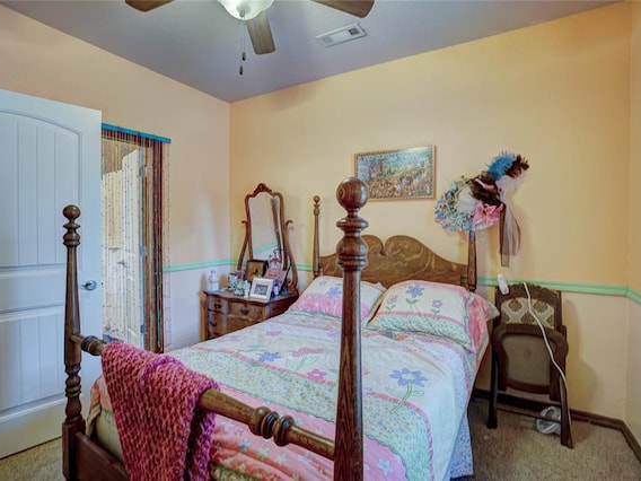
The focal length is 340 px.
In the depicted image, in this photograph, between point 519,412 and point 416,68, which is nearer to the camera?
point 519,412

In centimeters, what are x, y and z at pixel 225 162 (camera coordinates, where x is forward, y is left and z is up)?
(382, 106, 87)

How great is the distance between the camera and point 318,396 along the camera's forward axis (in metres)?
1.28

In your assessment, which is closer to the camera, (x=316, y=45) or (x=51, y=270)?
(x=51, y=270)

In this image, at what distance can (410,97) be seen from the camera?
2793 mm

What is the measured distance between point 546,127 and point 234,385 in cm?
250

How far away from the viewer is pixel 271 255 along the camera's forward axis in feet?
11.3

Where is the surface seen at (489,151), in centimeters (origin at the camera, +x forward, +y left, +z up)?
(249, -124, 65)

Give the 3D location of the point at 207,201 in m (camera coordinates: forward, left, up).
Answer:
(3.63, 1.19, 0.41)

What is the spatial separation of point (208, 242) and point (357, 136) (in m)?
1.88

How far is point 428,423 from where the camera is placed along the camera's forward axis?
119 centimetres

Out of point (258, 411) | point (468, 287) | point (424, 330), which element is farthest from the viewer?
point (468, 287)

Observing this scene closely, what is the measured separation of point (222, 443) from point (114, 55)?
305 cm

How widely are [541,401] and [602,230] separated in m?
1.22

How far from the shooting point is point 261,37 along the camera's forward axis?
2.07 metres

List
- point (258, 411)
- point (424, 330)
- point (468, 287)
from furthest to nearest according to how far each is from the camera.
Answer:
point (468, 287) → point (424, 330) → point (258, 411)

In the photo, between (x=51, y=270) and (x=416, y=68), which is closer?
(x=51, y=270)

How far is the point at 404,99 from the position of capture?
2.82 metres

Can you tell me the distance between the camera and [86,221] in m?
2.29

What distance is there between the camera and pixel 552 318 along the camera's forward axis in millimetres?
2241

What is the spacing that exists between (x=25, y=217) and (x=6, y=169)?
283 mm

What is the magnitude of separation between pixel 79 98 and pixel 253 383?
255cm

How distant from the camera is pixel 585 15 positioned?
2188 mm
